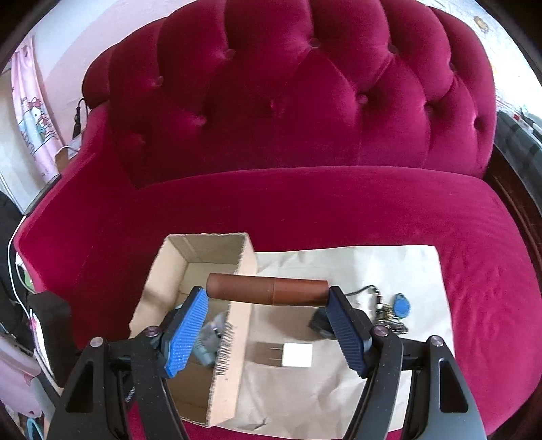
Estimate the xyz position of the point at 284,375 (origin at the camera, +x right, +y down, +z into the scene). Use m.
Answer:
(0.018, 0.155, 0.192)

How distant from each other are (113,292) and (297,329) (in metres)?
0.316

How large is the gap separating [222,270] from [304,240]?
0.410ft

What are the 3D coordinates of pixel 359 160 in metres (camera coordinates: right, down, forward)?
(0.202, -0.166, 0.412)

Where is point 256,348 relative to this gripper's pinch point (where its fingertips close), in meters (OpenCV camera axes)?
(-0.015, 0.095, 0.088)

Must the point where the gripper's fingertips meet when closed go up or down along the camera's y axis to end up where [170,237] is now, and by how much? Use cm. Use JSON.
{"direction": "up", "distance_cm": 3.4}

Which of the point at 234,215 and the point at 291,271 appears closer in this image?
the point at 291,271

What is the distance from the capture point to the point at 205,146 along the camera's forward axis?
438 mm

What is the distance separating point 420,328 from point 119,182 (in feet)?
2.407

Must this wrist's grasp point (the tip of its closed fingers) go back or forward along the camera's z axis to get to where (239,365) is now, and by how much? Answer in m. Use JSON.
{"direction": "forward", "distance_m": 0.061}

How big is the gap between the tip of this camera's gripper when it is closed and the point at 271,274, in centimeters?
14.5

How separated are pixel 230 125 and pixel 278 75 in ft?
0.490

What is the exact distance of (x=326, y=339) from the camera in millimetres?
211

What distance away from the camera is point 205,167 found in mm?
475

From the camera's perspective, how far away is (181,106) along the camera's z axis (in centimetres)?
38.1

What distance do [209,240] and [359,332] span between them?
0.212m

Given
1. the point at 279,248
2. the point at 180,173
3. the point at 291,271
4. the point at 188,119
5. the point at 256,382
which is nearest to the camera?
the point at 256,382

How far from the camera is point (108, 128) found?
1.313ft

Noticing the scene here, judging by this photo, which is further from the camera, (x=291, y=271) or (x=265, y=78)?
(x=265, y=78)

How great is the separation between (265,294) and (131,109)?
57.4 cm

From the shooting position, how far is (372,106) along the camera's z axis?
0.334 metres

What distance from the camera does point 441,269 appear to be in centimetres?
22.5

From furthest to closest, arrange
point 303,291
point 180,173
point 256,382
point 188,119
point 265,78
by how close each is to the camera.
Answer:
point 180,173 → point 188,119 → point 265,78 → point 256,382 → point 303,291

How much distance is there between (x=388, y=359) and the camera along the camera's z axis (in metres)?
0.054

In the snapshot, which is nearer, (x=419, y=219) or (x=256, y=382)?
(x=256, y=382)

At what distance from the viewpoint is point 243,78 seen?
1.086ft

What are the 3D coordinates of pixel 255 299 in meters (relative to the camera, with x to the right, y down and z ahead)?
(-0.007, 0.036, 0.112)
